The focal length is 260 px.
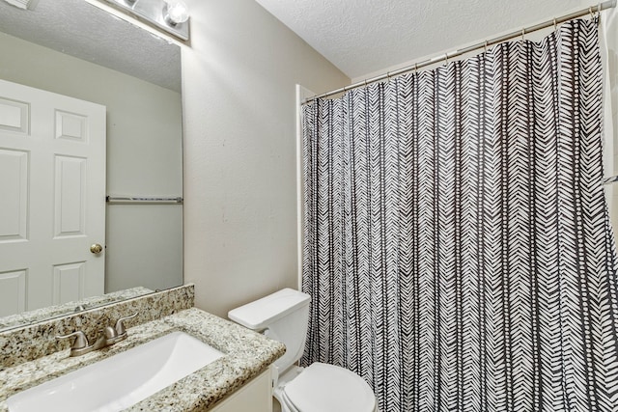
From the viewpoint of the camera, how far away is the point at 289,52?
1650mm

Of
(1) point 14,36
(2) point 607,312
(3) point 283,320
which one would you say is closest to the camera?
(1) point 14,36

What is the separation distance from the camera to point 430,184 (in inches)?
50.8

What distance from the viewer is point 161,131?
1059 mm

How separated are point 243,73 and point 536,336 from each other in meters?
1.78

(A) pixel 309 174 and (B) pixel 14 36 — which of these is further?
(A) pixel 309 174

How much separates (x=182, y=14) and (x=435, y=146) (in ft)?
4.09

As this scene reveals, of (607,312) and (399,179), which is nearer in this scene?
(607,312)

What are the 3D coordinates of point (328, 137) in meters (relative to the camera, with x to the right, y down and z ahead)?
(0.13, -0.43, 1.65)

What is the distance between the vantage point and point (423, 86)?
1.30 meters

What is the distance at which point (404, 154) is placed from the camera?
4.47 feet

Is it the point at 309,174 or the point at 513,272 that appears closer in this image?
the point at 513,272

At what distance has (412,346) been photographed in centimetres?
135

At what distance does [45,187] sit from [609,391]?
1958mm

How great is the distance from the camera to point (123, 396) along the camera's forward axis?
773 millimetres

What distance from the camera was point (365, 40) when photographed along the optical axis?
1719mm

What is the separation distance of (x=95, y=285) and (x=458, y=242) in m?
1.47

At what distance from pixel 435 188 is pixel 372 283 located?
2.05 ft

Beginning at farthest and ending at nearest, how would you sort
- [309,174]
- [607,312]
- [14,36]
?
[309,174] > [607,312] > [14,36]

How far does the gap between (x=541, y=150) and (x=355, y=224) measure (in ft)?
2.92

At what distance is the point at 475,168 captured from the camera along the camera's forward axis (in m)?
1.17

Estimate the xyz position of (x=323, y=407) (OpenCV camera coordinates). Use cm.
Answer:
(7, 88, 113)

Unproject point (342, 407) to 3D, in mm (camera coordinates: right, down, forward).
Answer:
(146, 882, 1139)
